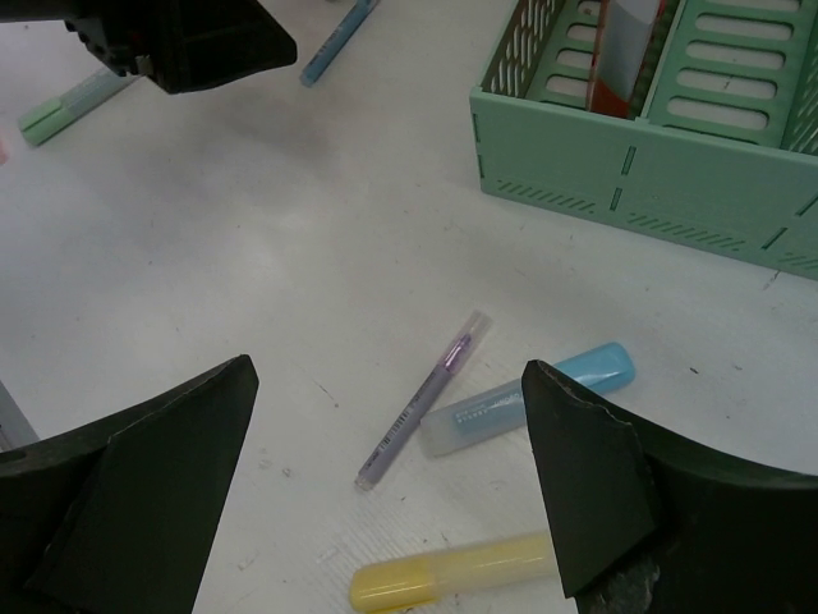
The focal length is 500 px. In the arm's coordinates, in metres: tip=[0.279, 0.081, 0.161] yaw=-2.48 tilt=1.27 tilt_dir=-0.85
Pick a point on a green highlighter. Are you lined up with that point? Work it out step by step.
Green highlighter: at (49, 118)
Where the gripper would land, going straight down: (443, 435)
Gap right in the image ≈ -0.333 m
Gap up in the image ≈ 0.269 m
Image right, in the arm's axes = (cos(yaw), sin(yaw)) = (cos(-2.48), sin(-2.48)) = (-0.789, -0.614)
Image up, in the arm's axes = (-sin(yaw), cos(yaw)) = (0.614, -0.789)
Move = gap right * image right + gap up * image up = -0.333 * (-0.789, -0.614) + 0.269 * (0.614, -0.789) = (0.428, -0.008) m
New position = tip + move = (0.279, 0.081) + (0.428, -0.008) = (0.707, 0.073) m
Length of the move = sqrt(0.428^2 + (-0.008)^2) = 0.428 m
Lined up (within 0.02 m)? 0.428 >= 0.02, so no
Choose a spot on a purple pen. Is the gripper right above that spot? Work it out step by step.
Purple pen: at (469, 335)
Where the gripper would land, going straight down: (443, 435)
Gap right in the image ≈ 0.016 m
Gap up in the image ≈ 0.058 m
Image right, in the arm's axes = (cos(yaw), sin(yaw)) = (cos(-2.48), sin(-2.48)) = (-0.789, -0.614)
Image up, in the arm's axes = (-sin(yaw), cos(yaw)) = (0.614, -0.789)
Move = gap right * image right + gap up * image up = 0.016 * (-0.789, -0.614) + 0.058 * (0.614, -0.789) = (0.023, -0.056) m
New position = tip + move = (0.279, 0.081) + (0.023, -0.056) = (0.302, 0.025) m
Length of the move = sqrt(0.023^2 + (-0.056)^2) = 0.061 m
Lined up (within 0.02 m)? 0.061 >= 0.02, so no
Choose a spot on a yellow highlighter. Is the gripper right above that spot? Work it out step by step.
Yellow highlighter: at (396, 585)
Where the gripper would land, going straight down: (443, 435)
Gap right in the image ≈ -0.023 m
Gap up in the image ≈ -0.073 m
Image right, in the arm's axes = (cos(yaw), sin(yaw)) = (cos(-2.48), sin(-2.48)) = (-0.789, -0.614)
Image up, in the arm's axes = (-sin(yaw), cos(yaw)) = (0.614, -0.789)
Move = gap right * image right + gap up * image up = -0.023 * (-0.789, -0.614) + (-0.073) * (0.614, -0.789) = (-0.027, 0.072) m
New position = tip + move = (0.279, 0.081) + (-0.027, 0.072) = (0.252, 0.153) m
Length of the move = sqrt((-0.027)^2 + 0.072^2) = 0.077 m
Lined up (within 0.02 m)? 0.077 >= 0.02, so no
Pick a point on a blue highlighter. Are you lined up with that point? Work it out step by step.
Blue highlighter: at (603, 370)
Where the gripper would land, going straight down: (443, 435)
Gap right in the image ≈ 0.087 m
Gap up in the image ≈ 0.030 m
Image right, in the arm's axes = (cos(yaw), sin(yaw)) = (cos(-2.48), sin(-2.48)) = (-0.789, -0.614)
Image up, in the arm's axes = (-sin(yaw), cos(yaw)) = (0.614, -0.789)
Move = gap right * image right + gap up * image up = 0.087 * (-0.789, -0.614) + 0.030 * (0.614, -0.789) = (-0.050, -0.077) m
New position = tip + move = (0.279, 0.081) + (-0.050, -0.077) = (0.229, 0.004) m
Length of the move = sqrt((-0.050)^2 + (-0.077)^2) = 0.092 m
Lined up (within 0.02 m)? 0.092 >= 0.02, so no
